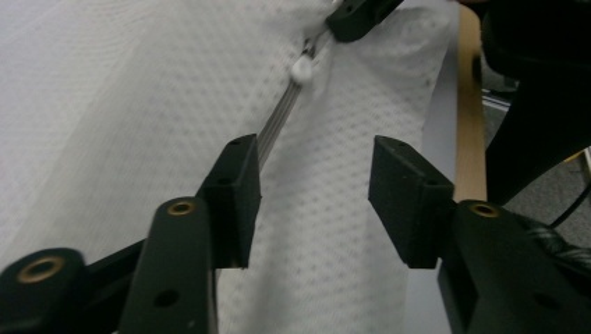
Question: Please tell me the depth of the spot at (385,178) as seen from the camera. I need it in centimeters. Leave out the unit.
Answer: 9.9

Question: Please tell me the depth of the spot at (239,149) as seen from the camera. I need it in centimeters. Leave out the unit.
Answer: 10.3

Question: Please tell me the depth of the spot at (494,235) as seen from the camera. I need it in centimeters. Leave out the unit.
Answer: 6.3

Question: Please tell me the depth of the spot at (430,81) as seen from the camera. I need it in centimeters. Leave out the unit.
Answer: 23.1

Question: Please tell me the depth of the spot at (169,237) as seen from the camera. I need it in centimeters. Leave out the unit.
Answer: 6.6

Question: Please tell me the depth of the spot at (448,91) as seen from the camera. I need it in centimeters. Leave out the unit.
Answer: 24.0

